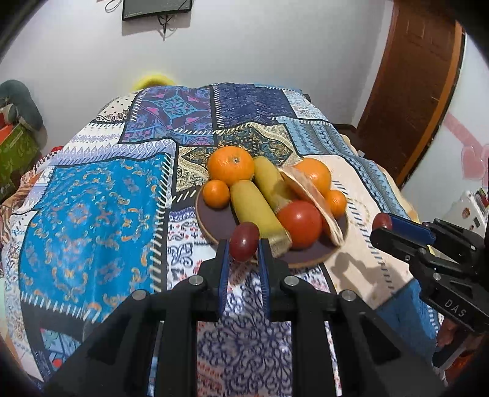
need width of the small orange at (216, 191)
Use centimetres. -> ~3.2 centimetres
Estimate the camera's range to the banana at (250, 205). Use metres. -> ~0.189 metres
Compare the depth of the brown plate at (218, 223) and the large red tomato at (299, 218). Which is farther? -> The brown plate
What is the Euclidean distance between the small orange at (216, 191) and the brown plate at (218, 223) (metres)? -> ~0.040 metres
